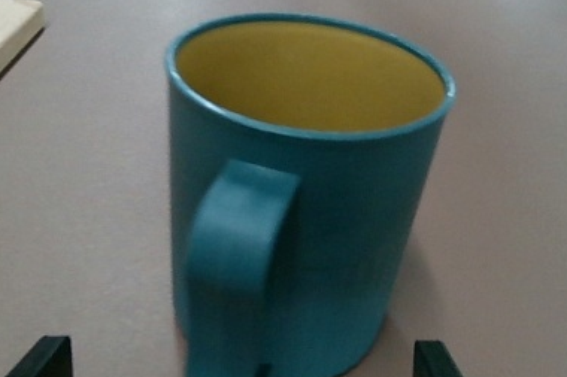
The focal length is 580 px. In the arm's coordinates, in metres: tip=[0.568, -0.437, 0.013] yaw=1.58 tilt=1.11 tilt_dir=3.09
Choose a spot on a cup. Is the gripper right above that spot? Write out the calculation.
Cup: pixel (258, 228)
Going straight down, the gripper lands at: (245, 349)
Offset right in the image ≈ 0.001 m
Offset up in the image ≈ -0.014 m (measured parallel to the ground, though from here the point appears above the landing spot)
Image right, in the arm's axes = (cos(yaw), sin(yaw)) = (cos(1.58), sin(1.58)) = (-0.009, 1.000)
Image up, in the arm's axes = (-sin(yaw), cos(yaw)) = (-1.000, -0.009)
Move = offset right · image right + offset up · image up = 0.001 · (-0.009, 1.000) + (-0.014) · (-1.000, -0.009) = (0.014, 0.001) m
New position = tip + move = (0.568, -0.437) + (0.014, 0.001) = (0.582, -0.436) m
Distance to move = √(0.014² + 0.001²) = 0.014 m
Lined up (within 0.02 m)? 0.014 < 0.02, so yes
